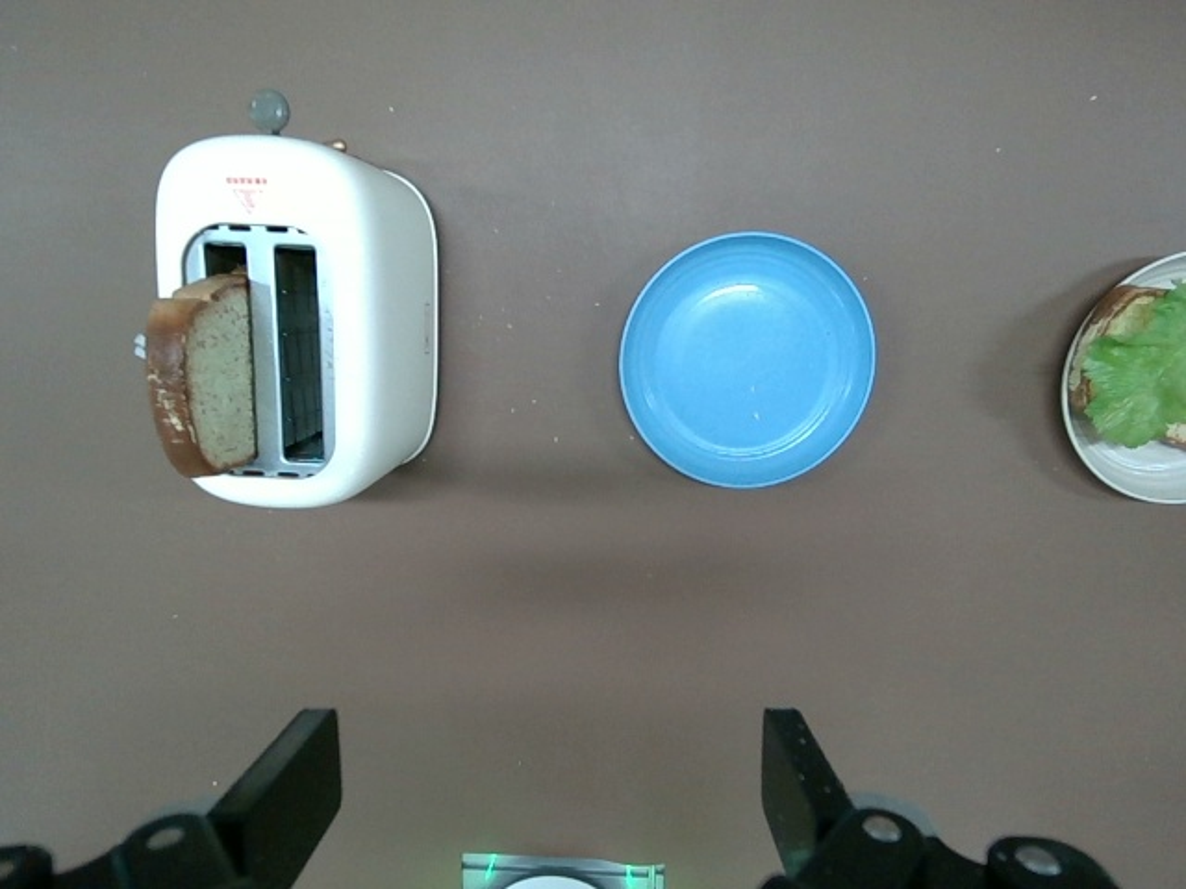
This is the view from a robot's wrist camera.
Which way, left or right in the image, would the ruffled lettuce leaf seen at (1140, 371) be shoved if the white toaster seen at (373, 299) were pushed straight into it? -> right
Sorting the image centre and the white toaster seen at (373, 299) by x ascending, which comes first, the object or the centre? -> the object
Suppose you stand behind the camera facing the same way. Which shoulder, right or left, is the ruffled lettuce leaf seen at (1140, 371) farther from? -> left
